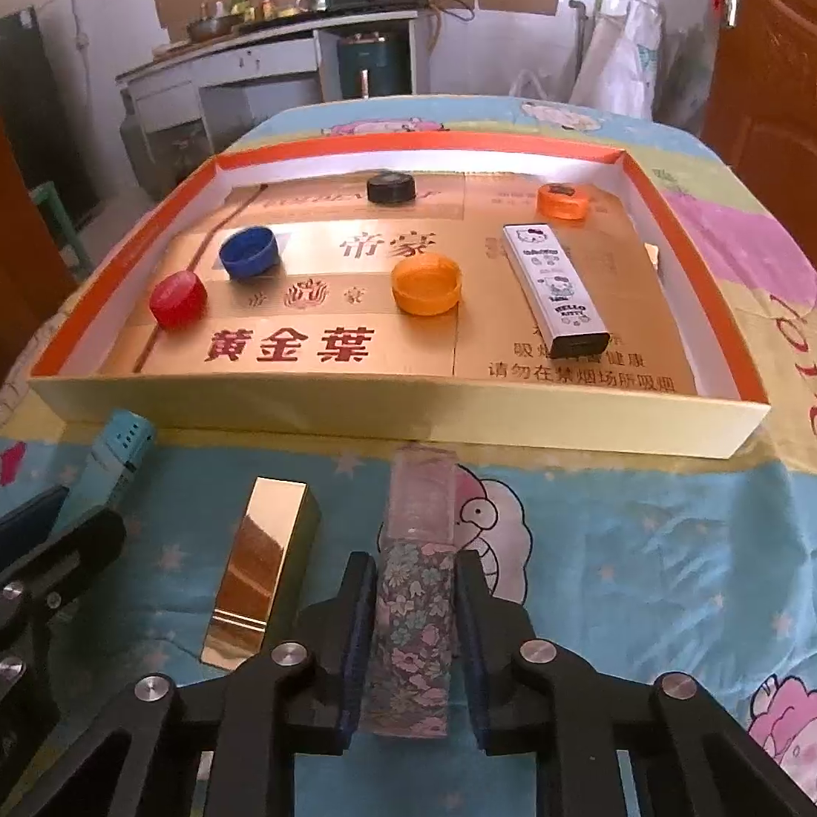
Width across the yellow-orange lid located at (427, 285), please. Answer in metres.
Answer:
roughly 0.030 m
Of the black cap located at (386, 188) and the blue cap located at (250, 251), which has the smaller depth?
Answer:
the blue cap
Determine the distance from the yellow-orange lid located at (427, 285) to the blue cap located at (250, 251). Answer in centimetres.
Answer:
roughly 9.6 cm
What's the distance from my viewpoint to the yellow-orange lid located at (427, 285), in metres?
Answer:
roughly 0.189 m
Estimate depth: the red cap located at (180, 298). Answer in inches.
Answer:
roughly 7.6 in
